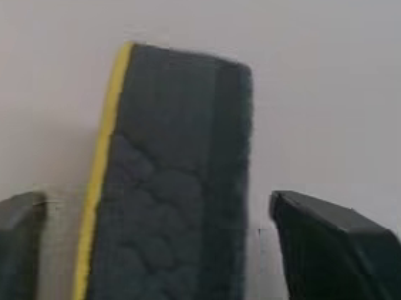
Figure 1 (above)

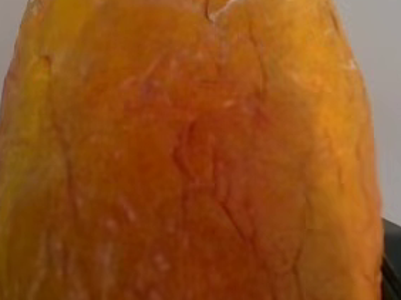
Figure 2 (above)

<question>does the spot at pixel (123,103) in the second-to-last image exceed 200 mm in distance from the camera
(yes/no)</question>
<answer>no</answer>
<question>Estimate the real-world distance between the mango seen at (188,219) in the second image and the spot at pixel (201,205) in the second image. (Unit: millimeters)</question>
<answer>2 mm</answer>
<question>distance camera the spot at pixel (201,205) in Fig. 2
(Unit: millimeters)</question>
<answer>57 mm</answer>
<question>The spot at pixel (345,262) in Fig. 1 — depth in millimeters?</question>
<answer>75 mm</answer>
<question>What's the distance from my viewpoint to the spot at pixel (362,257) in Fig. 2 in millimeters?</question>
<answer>62 mm</answer>
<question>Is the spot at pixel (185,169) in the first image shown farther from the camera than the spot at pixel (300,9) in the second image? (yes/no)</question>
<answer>yes</answer>
